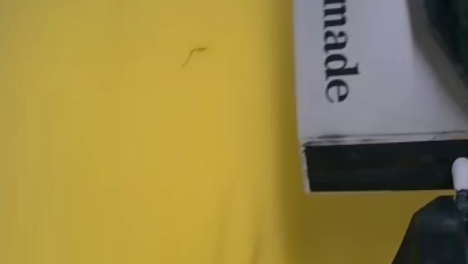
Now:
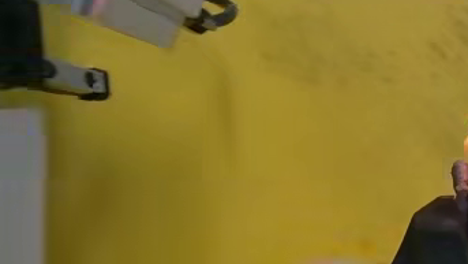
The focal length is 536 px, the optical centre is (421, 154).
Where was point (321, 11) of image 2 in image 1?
out of view
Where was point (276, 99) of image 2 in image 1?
out of view
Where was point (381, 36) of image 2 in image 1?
out of view
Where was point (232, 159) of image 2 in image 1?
out of view
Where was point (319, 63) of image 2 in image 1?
out of view
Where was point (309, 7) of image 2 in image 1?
out of view
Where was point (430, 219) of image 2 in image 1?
on the gripper
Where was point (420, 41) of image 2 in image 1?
out of view
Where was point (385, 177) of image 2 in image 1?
out of view
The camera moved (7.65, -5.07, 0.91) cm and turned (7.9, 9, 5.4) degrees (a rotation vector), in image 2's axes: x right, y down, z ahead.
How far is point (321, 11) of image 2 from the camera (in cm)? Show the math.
Same point in image 1: out of view, so can't triangulate
Estimated depth ≈ 39.3 cm
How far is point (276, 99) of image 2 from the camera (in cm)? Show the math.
Same point in image 1: out of view, so can't triangulate
Estimated depth ≈ 31.9 cm
